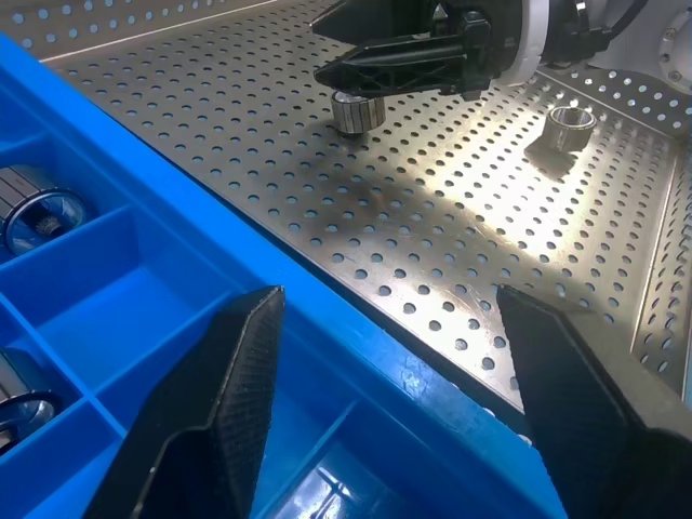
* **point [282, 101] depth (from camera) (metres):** 0.32
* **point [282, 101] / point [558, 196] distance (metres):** 0.22
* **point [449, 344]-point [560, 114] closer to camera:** point [449, 344]
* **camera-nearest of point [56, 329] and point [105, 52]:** point [56, 329]
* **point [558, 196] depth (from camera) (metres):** 0.31
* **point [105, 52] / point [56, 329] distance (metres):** 0.25
